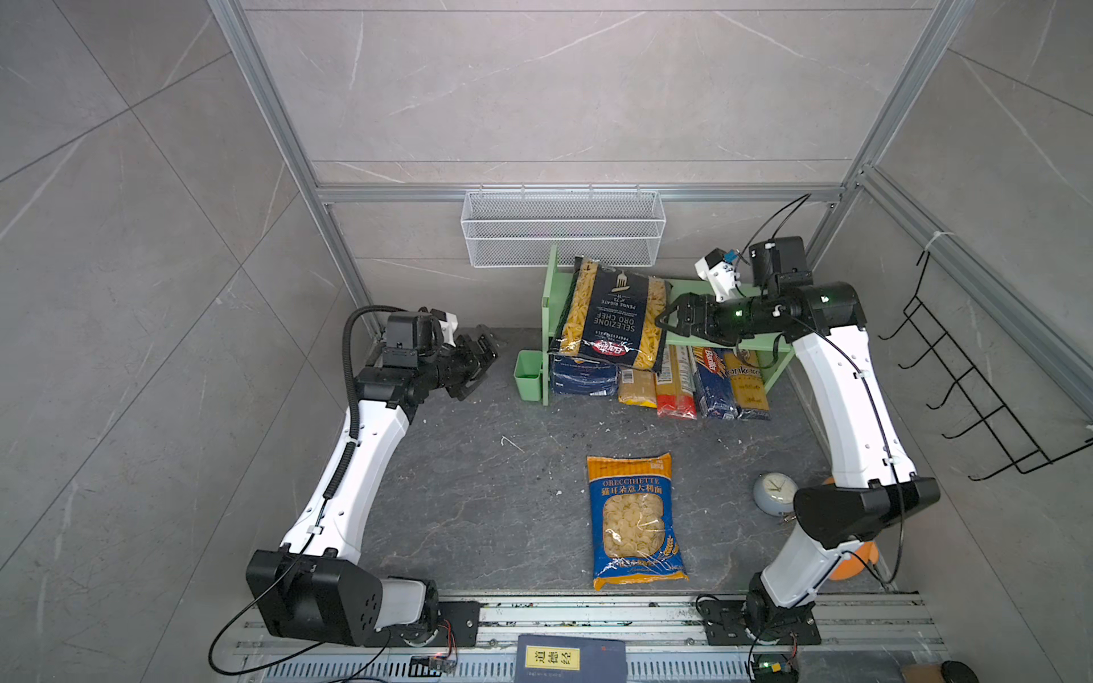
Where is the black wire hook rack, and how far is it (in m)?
(916, 312), 0.780 m
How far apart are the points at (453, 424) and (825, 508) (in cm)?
78.7
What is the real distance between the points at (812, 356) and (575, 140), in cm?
63.7
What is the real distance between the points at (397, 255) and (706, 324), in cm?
80.7
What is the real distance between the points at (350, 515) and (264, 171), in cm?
74.5
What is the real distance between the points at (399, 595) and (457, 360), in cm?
34.6
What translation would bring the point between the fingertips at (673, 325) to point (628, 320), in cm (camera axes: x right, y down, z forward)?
-7.0, -1.6, 5.4
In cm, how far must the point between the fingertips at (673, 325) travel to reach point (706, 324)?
11.2
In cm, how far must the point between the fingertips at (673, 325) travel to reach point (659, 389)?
21.7
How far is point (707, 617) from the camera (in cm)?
75.2
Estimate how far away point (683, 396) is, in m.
0.890
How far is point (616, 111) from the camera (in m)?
0.813
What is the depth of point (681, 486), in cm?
91.6
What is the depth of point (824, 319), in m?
0.482
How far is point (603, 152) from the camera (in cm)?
87.3
